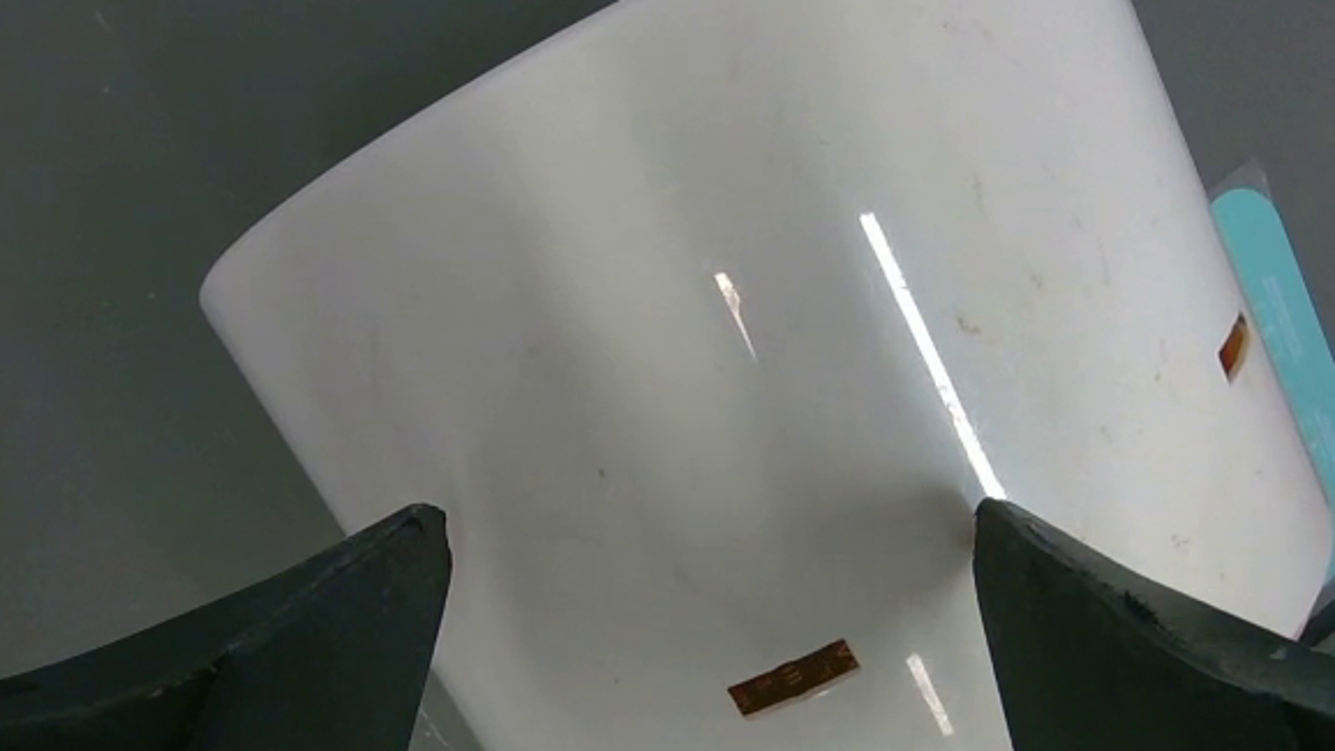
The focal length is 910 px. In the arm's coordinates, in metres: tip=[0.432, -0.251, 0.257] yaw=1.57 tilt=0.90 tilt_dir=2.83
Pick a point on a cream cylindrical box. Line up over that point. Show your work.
Cream cylindrical box: at (735, 384)
Going straight down, the gripper lands at: (705, 524)
Error right in the picture ≈ 0.003 m
Error up in the picture ≈ 0.023 m
Picture right, in the arm's axes = (cos(yaw), sin(yaw)) = (cos(1.57), sin(1.57)) = (0.001, 1.000)
Picture up, in the arm's axes = (-sin(yaw), cos(yaw)) = (-1.000, 0.001)
Move = error right × picture right + error up × picture up = 0.003 × (0.001, 1.000) + 0.023 × (-1.000, 0.001) = (-0.023, 0.003) m
New position = tip + move = (0.432, -0.251) + (-0.023, 0.003) = (0.409, -0.248) m
Distance to move = √((-0.023)² + 0.003²) = 0.023 m
Lined up already (within 0.02 m)? 0.023 ≥ 0.02, so no
